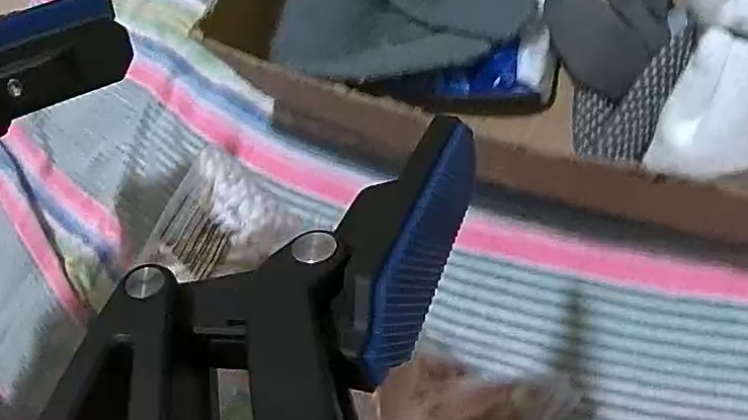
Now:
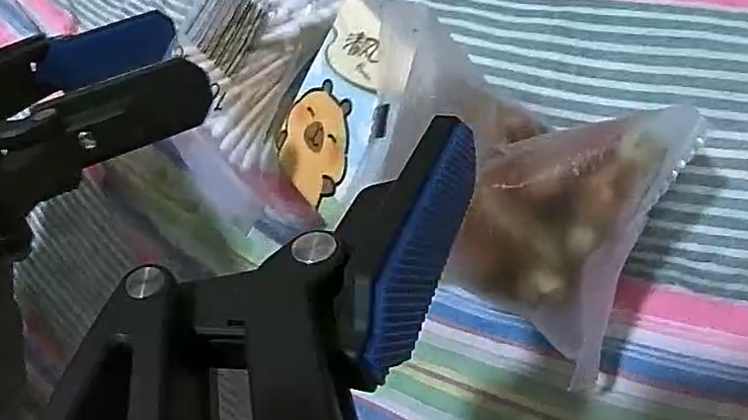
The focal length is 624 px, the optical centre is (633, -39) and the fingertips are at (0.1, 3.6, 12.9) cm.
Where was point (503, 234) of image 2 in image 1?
out of view
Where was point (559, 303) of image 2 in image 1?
out of view
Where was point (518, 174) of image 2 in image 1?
[437, 405]
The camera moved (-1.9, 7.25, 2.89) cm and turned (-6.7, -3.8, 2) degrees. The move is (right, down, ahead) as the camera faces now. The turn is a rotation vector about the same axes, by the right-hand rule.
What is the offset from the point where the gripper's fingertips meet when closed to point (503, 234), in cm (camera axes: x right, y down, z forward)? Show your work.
In image 1: out of view, so can't triangulate
Depth by eye ~ 13.2 cm
Right of the camera ~ -3.0 cm
Down from the camera ~ 6.3 cm
Offset = (right, down, depth) - fingertips = (-3.0, 6.3, 13.2) - (0.1, 3.6, 12.9) = (-3.1, 2.7, 0.3) cm
Would closing now pinch that exact spot? no
